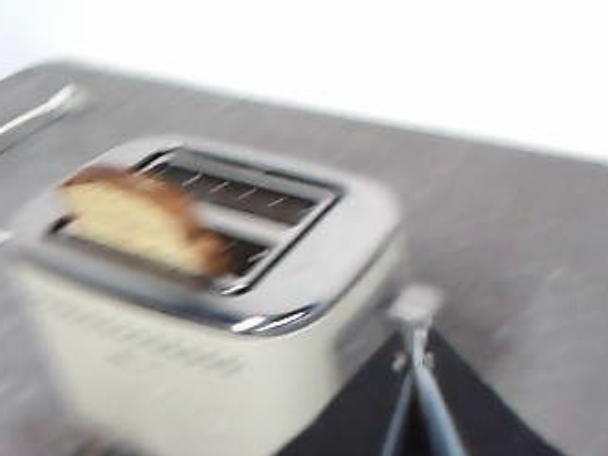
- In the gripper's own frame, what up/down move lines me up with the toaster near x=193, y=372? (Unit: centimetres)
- Move 20.4 centimetres down.
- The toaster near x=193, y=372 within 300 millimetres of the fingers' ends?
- No
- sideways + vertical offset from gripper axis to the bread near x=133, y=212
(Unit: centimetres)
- Shift 16.6 centimetres left and 11.7 centimetres down.
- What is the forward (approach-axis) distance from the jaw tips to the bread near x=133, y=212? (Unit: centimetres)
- Estimated 34.7 centimetres.
